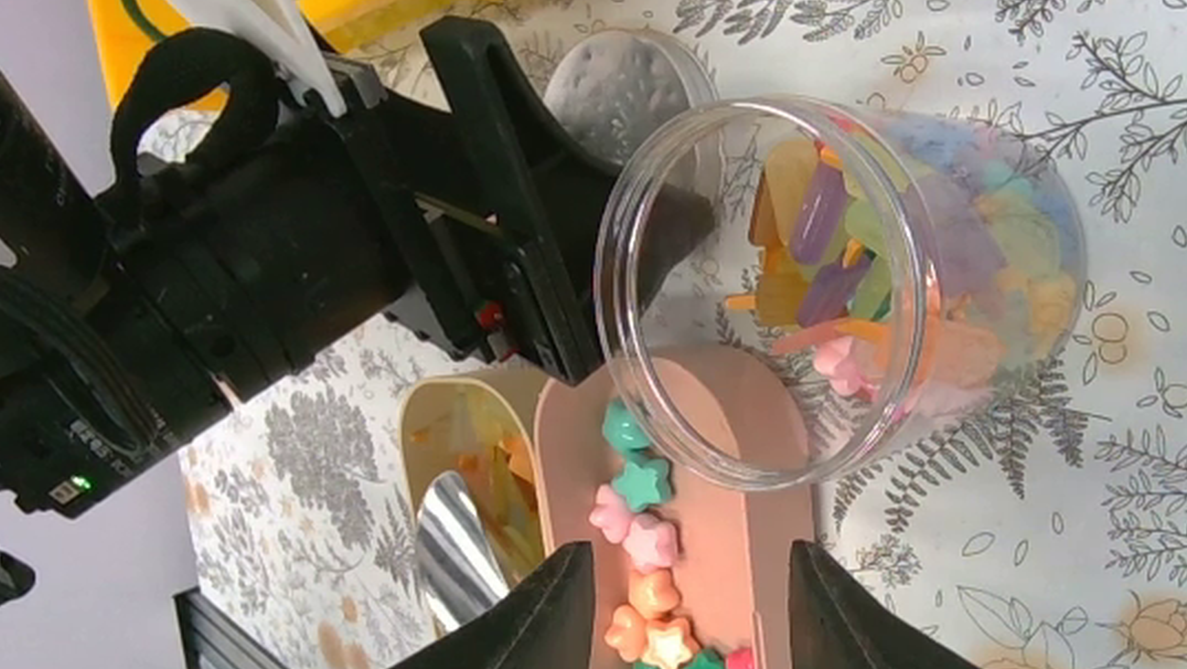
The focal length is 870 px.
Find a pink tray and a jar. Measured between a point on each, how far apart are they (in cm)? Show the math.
Pink tray: pixel (713, 579), depth ≈ 33.7 cm
Jar: pixel (940, 277), depth ≈ 17.0 cm
Offset across the image ≈ 9.4 cm
Depth offset = 33.7 - 17.0 = 16.7 cm
Total distance = sqrt(offset across the image^2 + depth offset^2) = sqrt(9.4^2 + 16.7^2) = 19.2 cm
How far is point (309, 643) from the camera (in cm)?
64.0
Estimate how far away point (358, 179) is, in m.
0.221
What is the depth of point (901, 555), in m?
0.285
